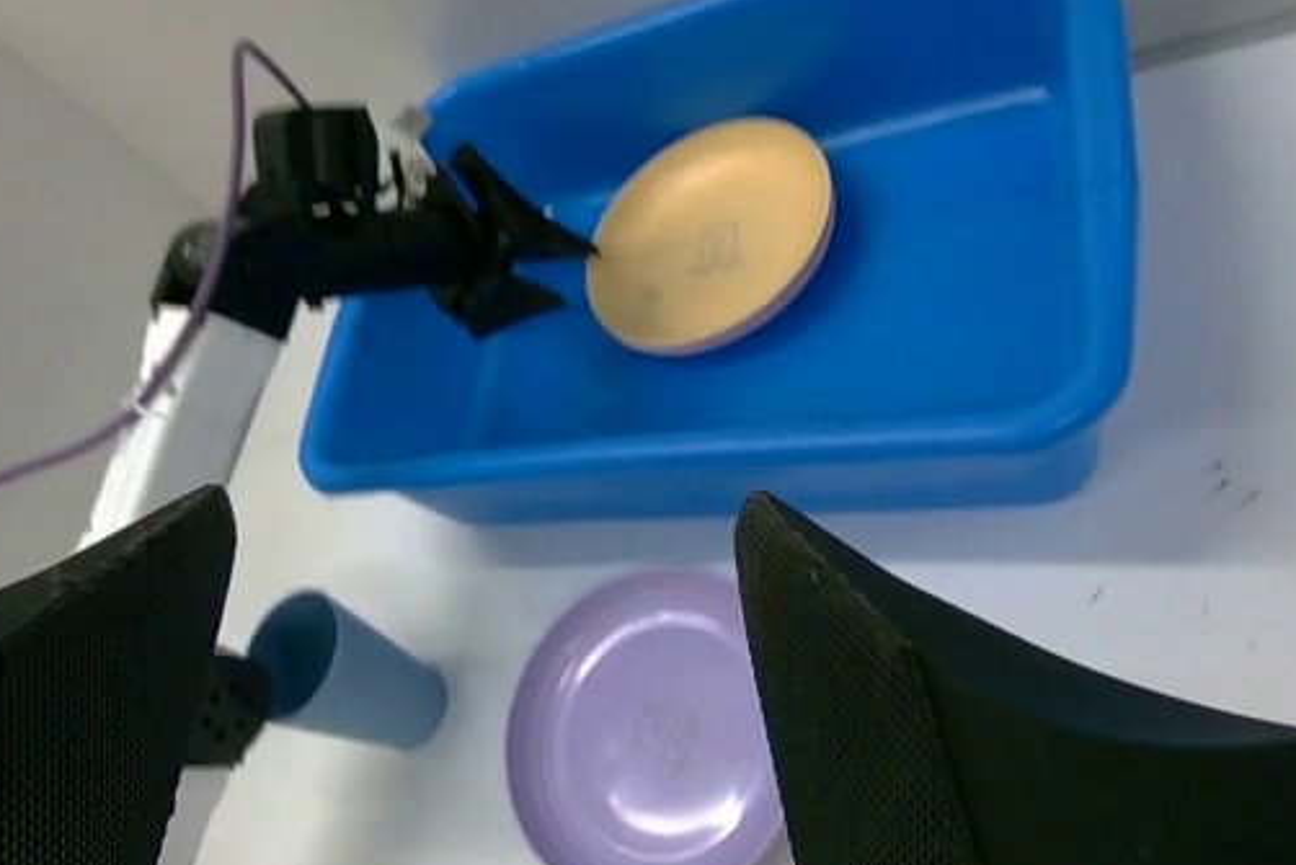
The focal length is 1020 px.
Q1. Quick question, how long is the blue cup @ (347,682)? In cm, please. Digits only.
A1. 13.7

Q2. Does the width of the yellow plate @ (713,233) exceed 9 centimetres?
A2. yes

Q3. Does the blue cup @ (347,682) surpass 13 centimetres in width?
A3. no

